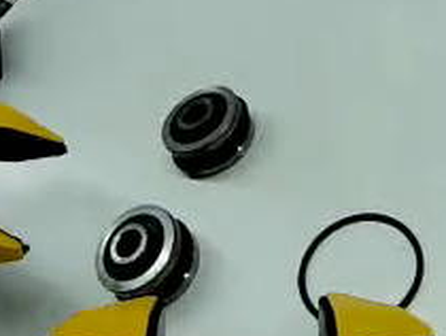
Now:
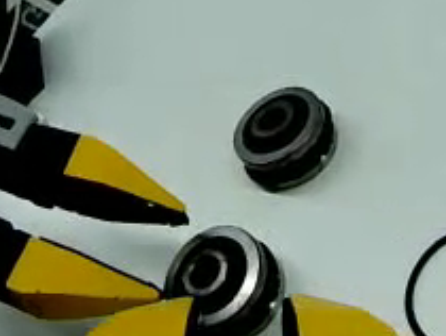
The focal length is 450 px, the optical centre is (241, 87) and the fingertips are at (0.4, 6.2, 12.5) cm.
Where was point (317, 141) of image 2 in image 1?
[233, 134]
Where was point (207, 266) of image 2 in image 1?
[130, 239]
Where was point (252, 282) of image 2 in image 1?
[167, 254]
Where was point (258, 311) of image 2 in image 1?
[171, 281]
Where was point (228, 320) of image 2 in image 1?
[142, 287]
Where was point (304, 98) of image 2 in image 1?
[224, 96]
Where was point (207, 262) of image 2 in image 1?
[130, 235]
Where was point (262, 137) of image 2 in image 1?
[185, 129]
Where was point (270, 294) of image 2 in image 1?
[184, 266]
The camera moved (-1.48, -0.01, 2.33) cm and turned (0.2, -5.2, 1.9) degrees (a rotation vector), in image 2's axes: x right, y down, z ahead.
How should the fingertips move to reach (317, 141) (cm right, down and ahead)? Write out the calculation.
Match in image 1: (233, 134)
Lens distortion: small
Corrected for the turn = (233, 134) rotated by (-0.2, 5.2, -1.9) degrees = (275, 135)
Disparity in x = 275 - 317 = -42 px
Pixels from centre = 275 - 241 = 34 px
Depth = (focal length * move right - pixels from centre * move ahead) / disparity = (450 * (-1.48) - 34 * 2.33) / (-42) = (-666 - 79.22) / (-42) = -745.22 / (-42) = 17.7 cm
Right of the camera = (x - centre x) * depth / focal length = (317 - 241) * 17.7 / 450 = 3.0 cm
Down from the camera = (y - centre y) * depth / focal length = (141 - 87) * 17.7 / 450 = 2.1 cm
From the fingertips = (right, down, depth) - fingertips = (3.0, 2.1, 17.7) - (0.4, 6.2, 12.5) = (2.6, -4.1, 5.2) cm
Between the fingers? no
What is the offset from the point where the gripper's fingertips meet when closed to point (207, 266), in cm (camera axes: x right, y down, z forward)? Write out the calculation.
Match in image 1: (130, 239)
Lens distortion: too large to triangulate
Depth by eye: about 14.9 cm
Right of the camera: about -1.2 cm
Down from the camera: about 6.3 cm
From the fingertips = (right, down, depth) - fingertips = (-1.2, 6.3, 14.9) - (0.4, 6.2, 12.5) = (-1.6, 0.1, 2.4) cm
Between the fingers? no
